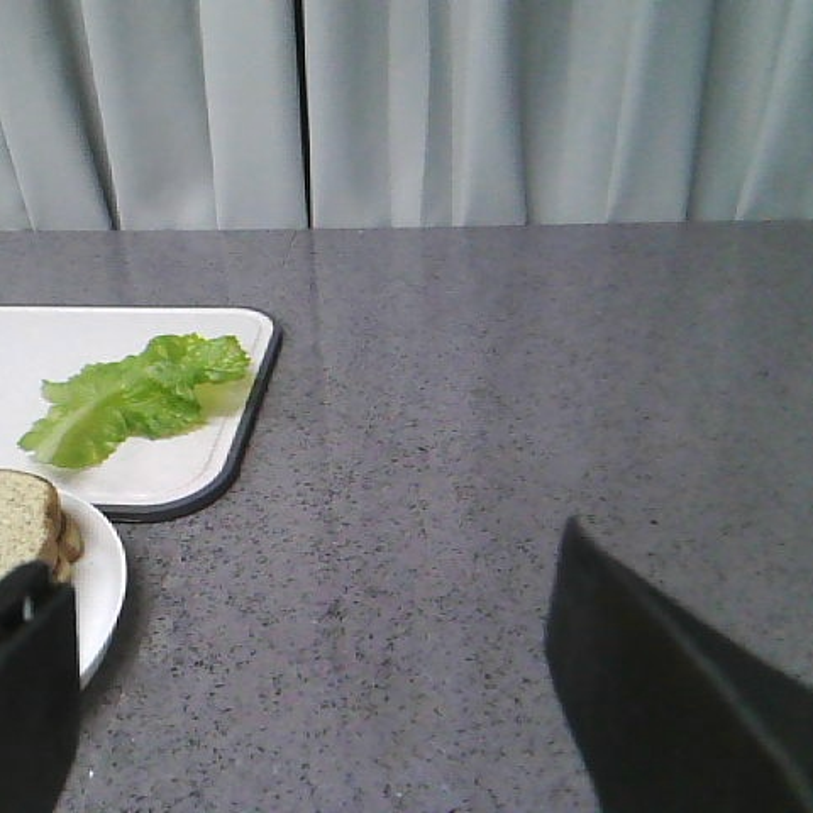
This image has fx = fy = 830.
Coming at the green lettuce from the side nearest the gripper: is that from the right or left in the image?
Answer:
Right.
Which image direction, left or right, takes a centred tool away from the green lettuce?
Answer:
Right.
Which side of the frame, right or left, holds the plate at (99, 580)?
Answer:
Left.
